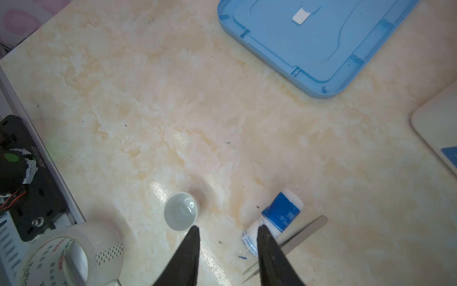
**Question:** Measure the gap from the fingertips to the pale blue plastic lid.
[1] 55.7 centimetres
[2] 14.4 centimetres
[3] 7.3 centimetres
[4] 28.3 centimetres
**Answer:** 4

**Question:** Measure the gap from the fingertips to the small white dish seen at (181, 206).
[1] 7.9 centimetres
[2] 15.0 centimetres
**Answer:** 2

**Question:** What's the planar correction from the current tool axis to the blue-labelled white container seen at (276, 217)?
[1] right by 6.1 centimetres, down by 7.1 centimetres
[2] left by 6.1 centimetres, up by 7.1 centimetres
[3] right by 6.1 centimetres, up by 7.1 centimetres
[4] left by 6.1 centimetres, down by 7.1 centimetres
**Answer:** 1

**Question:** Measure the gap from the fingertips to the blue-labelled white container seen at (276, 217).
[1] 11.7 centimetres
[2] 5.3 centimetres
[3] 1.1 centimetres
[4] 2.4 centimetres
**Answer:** 1

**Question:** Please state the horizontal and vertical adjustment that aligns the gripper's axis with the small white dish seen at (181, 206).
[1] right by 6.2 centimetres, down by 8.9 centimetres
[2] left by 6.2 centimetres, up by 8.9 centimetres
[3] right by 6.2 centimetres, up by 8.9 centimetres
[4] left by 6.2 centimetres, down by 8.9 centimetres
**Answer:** 4

